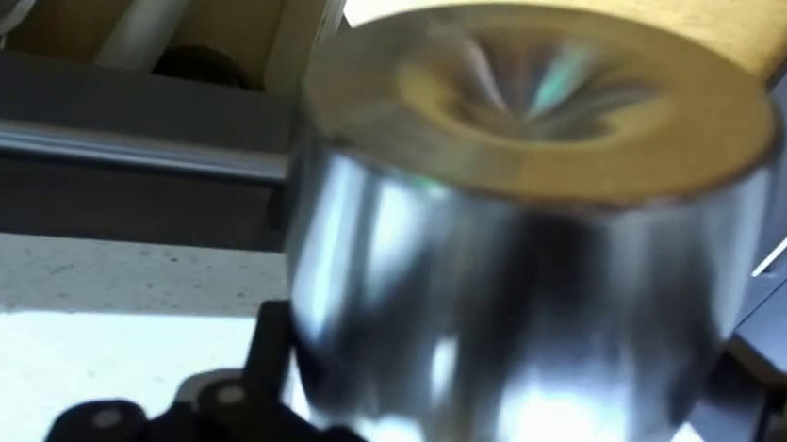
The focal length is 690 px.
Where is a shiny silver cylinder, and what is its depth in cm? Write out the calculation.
Location: (540, 145)
Endpoints: (292, 225), (748, 274)
Size in pixels = sqrt((748 - 292)**2 + (274 - 225)**2) = 459 px
Physical size ~ 7.8 cm
Distance from the camera = focal length * physical size / size in pixels = 690 * 7.8 / 459 = 11.7 cm
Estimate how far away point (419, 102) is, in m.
0.12
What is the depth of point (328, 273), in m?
0.12
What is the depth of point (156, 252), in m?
0.26
